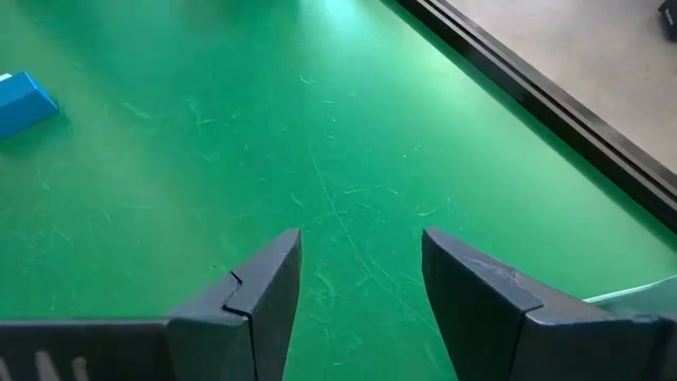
<question>Across and up/down, how far is the blue block from where the TCP is pointing?
A) 11.0 inches right / 0.8 inches up
B) 11.0 inches left / 0.8 inches up</question>
<answer>B</answer>
<question>Question for the scene: gripper goes 5.8 inches ahead in its facing direction — is the blue block still beyond it?
A) No
B) Yes</question>
<answer>B</answer>
